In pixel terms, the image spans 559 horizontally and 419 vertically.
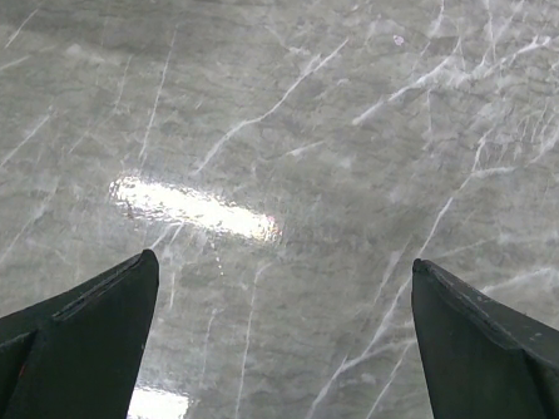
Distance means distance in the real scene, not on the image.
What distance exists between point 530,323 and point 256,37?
26.6 cm

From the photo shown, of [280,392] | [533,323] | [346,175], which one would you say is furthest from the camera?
[346,175]

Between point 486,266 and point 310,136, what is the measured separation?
0.450ft

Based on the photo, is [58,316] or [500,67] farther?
[500,67]

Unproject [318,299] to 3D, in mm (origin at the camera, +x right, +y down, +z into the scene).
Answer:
(24, 53, 292)

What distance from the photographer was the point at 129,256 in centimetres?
28.9

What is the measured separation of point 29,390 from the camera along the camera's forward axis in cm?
8.4

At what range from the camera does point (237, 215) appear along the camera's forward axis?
296 mm

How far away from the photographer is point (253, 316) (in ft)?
0.945

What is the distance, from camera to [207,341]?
0.284 metres

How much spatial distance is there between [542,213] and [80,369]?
0.969 feet

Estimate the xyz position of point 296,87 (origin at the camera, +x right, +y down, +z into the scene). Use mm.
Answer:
(11, -77, 310)

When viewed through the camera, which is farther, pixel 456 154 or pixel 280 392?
pixel 456 154

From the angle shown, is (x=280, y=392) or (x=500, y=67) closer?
(x=280, y=392)

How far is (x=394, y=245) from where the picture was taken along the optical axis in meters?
0.299

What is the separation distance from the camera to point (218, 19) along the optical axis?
0.314 metres

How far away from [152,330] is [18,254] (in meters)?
0.088

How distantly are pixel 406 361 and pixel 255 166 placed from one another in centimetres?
14.9

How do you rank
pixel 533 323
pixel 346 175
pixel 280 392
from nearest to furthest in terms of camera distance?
1. pixel 533 323
2. pixel 280 392
3. pixel 346 175

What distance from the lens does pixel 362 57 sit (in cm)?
31.6

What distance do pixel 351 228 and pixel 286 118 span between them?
8.0 centimetres

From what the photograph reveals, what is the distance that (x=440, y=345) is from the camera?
116 mm

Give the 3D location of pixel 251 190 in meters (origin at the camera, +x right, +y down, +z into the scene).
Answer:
(-0.017, -0.012, 0.299)
